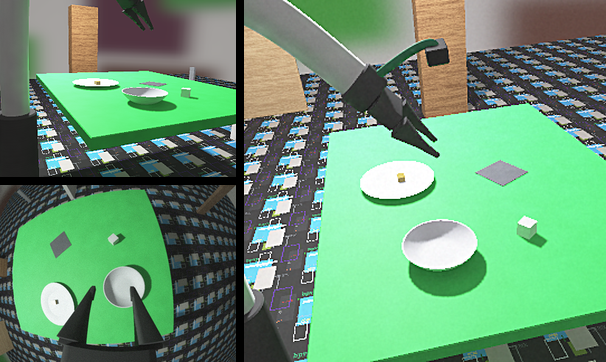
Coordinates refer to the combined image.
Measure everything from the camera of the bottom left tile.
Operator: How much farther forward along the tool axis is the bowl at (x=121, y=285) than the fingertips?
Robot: 164 mm
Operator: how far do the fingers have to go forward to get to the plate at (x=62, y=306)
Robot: 100 mm
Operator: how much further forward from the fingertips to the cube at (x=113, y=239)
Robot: 267 mm
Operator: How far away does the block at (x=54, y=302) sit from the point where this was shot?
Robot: 372 mm
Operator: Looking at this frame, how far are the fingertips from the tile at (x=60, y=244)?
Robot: 408 mm
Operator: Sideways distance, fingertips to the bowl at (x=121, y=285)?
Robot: 22 mm to the right
